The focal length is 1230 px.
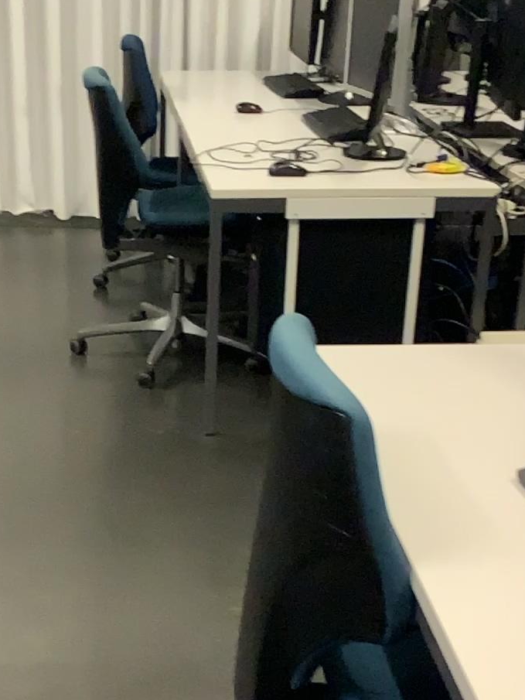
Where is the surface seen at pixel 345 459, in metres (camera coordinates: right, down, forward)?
(0.10, 0.13, 1.48)

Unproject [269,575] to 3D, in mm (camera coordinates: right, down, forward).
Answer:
(10, 299, 1620)

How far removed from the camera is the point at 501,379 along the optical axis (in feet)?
6.83

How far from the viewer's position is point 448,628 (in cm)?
138

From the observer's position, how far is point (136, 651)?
8.39 feet

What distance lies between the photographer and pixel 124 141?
398 centimetres

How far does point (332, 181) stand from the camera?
3.54 m

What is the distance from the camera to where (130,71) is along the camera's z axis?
4061 millimetres

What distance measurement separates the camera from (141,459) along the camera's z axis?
346 centimetres

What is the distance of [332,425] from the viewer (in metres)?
1.49

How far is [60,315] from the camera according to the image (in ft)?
15.1

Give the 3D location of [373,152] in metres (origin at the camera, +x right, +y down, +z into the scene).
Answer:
(0.35, -0.62, 4.00)
